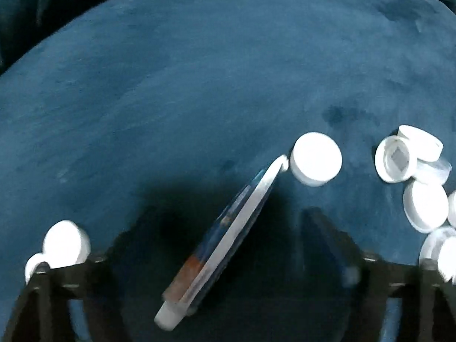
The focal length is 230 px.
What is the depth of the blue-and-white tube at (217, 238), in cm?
10.5
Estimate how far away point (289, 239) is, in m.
0.121
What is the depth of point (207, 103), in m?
0.158
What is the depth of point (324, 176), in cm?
12.6
